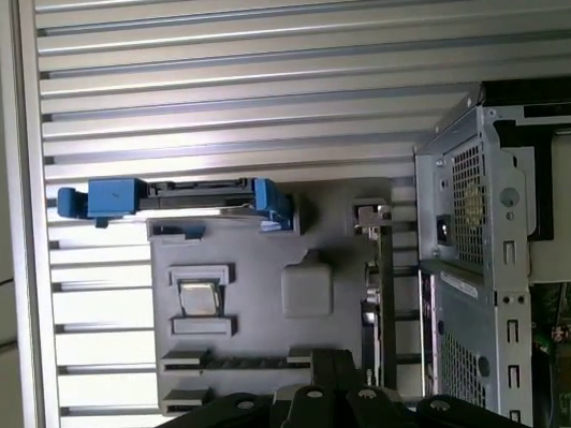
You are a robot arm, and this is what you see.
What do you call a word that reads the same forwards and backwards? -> A palindrome
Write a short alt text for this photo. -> A grey holder with computer parts sits on a slatted surface beside an open computer case.
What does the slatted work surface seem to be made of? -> It seems to be made of metal, probably aluminium.
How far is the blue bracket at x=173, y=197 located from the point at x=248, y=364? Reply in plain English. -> The distance is about 192 mm.
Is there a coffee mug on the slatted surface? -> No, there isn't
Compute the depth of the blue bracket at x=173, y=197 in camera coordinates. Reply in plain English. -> 234 mm, roughly.
